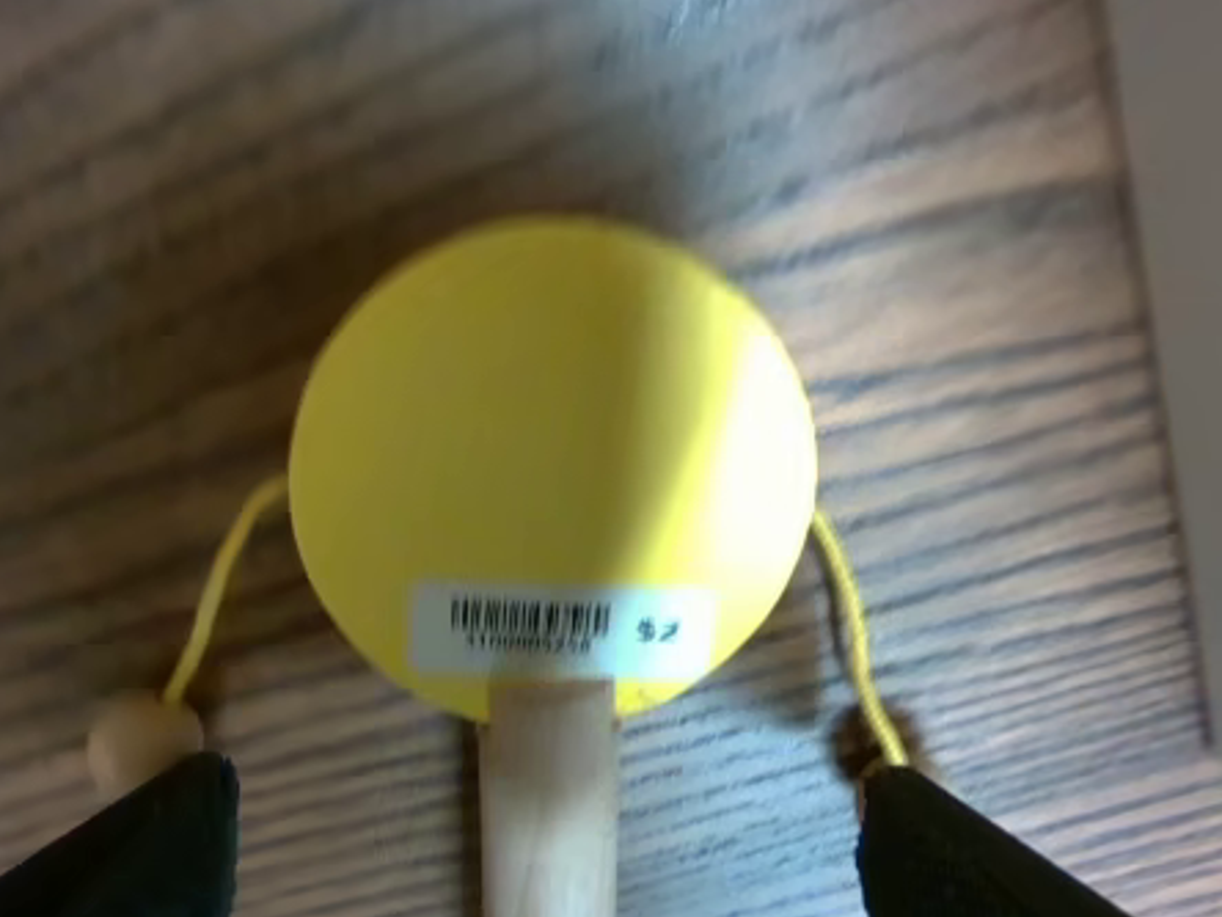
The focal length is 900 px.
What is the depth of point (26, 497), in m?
0.092
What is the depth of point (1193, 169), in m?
0.076
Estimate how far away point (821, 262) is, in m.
0.088
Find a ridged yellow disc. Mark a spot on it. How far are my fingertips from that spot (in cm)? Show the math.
Where the fingertips would meet: at (546, 798), depth ≈ 9.5 cm
Ridged yellow disc: at (554, 428), depth ≈ 8.2 cm
Ahead = object depth − fingertip depth = 8.2 − 9.5 = -1.3 cm
Right of the fingertips ≈ 0.1 cm
Down from the fingertips ≈ -3.9 cm
Straight-line distance = √(ahead² + right² + down²) = √((-1.3)² + 0.1² + (-3.9)²) = 4.1 cm
